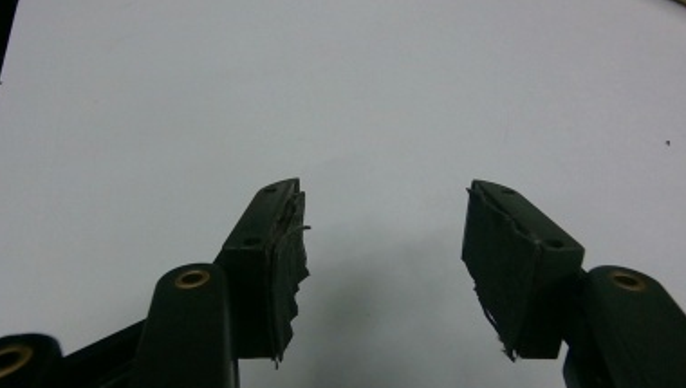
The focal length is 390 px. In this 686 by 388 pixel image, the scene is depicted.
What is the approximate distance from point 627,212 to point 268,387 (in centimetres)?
16.7

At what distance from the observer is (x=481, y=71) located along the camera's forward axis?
232 mm

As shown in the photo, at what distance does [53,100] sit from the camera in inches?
8.92

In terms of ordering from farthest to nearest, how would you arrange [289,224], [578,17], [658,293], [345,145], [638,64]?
[578,17] → [638,64] → [345,145] → [289,224] → [658,293]

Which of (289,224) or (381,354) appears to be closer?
(289,224)

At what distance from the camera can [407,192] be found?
0.181 metres

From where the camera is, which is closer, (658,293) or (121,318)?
(658,293)

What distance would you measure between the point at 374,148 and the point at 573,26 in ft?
0.569

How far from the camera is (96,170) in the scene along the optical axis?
19.5cm

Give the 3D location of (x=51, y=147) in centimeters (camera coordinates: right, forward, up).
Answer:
(-15.2, 20.5, 2.4)

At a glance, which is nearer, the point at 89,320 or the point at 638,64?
the point at 89,320

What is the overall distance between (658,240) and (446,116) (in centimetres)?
11.0

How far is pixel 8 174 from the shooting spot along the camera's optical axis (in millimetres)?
195

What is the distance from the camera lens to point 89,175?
193mm

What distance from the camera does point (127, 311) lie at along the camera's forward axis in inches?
5.97

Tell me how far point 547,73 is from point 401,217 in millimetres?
138

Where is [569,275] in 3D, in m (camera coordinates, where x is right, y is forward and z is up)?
(0.043, 0.073, -0.015)

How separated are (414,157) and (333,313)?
0.087 metres

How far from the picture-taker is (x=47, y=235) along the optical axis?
0.173 metres

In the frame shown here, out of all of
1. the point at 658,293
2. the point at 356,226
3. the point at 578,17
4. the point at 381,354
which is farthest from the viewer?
the point at 578,17

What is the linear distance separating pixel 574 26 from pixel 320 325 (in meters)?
0.254

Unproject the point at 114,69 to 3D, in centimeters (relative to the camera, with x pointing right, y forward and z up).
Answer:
(-14.0, 24.2, 7.7)

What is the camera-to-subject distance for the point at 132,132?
0.688 ft
